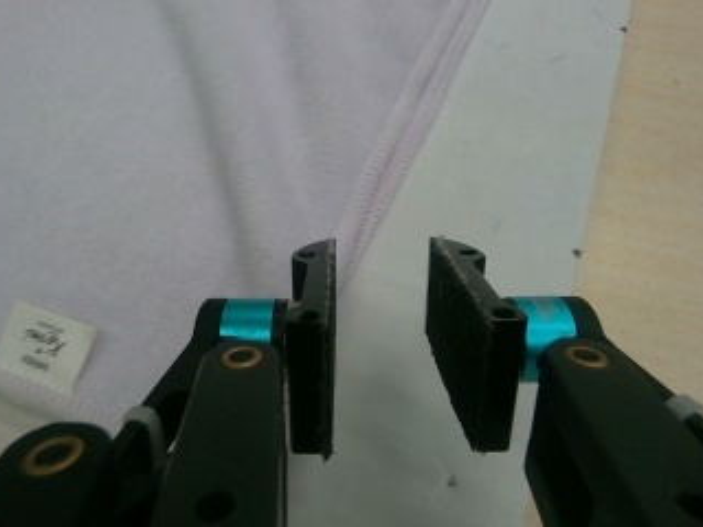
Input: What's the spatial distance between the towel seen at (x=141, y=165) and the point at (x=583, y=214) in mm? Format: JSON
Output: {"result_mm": 157}
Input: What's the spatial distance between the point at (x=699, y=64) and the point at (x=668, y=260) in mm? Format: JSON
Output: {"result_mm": 121}
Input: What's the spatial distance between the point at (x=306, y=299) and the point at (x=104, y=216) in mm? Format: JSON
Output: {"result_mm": 119}
